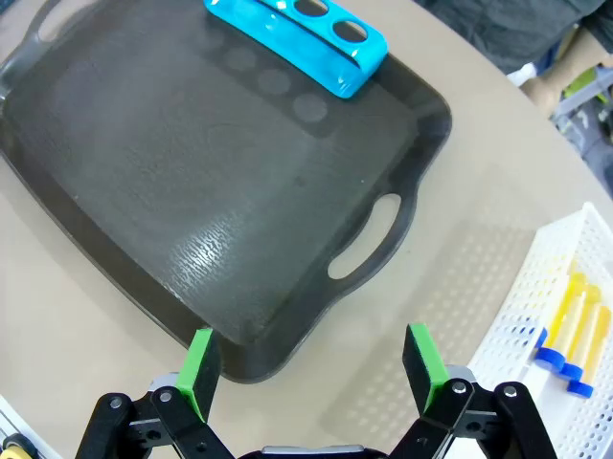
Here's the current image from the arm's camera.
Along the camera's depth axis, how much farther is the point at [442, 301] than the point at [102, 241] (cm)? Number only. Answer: 4.8
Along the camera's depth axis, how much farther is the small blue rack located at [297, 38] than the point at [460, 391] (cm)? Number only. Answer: 15.9
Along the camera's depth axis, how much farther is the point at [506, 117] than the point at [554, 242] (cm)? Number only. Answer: 5.9
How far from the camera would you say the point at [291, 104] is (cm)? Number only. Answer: 27.7
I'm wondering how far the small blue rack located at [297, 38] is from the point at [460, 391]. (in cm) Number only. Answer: 26.6
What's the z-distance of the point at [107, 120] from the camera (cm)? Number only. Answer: 25.0
